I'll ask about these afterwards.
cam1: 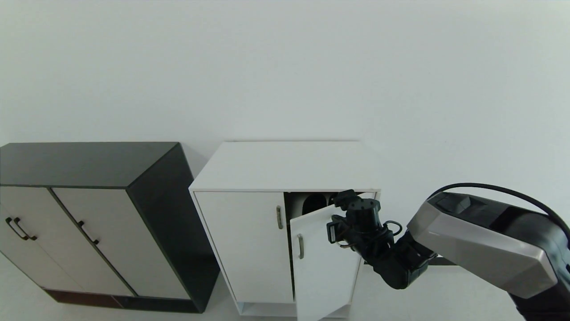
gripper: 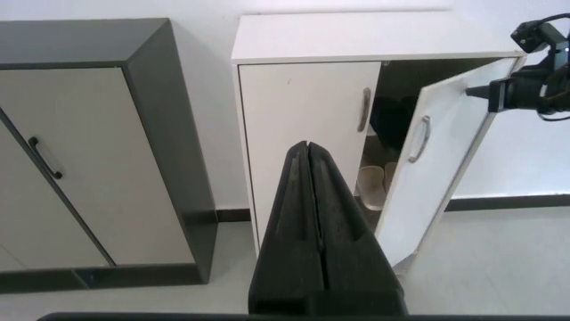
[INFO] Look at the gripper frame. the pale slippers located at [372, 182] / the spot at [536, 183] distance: 81.7 centimetres
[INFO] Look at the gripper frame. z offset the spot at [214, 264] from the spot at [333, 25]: 41.3 centimetres
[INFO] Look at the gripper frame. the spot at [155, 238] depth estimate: 77.8 centimetres
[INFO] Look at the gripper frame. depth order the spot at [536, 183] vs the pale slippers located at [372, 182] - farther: the spot at [536, 183]
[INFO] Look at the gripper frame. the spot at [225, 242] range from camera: 107.4 centimetres
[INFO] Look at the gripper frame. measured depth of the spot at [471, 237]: 108.2 centimetres
